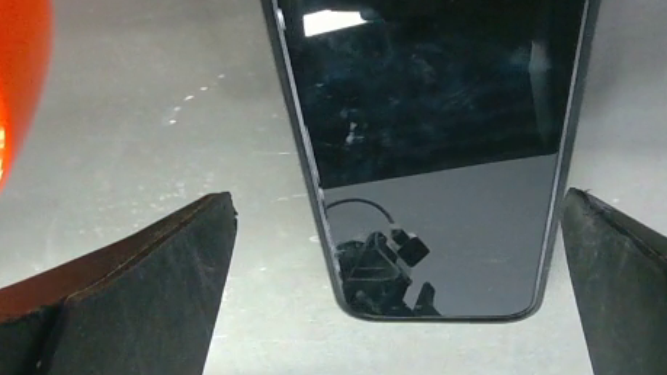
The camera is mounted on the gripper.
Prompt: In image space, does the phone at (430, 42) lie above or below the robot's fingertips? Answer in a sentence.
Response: In the 2D image, the phone at (430, 42) is above the robot's fingertips.

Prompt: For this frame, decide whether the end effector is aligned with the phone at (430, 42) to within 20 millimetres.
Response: no

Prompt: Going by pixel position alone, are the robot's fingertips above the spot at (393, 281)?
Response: Yes.

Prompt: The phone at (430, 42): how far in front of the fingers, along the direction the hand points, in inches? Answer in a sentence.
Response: In the pointing direction, the distance still to close between the jaws and the phone at (430, 42) is 0.8 inches.

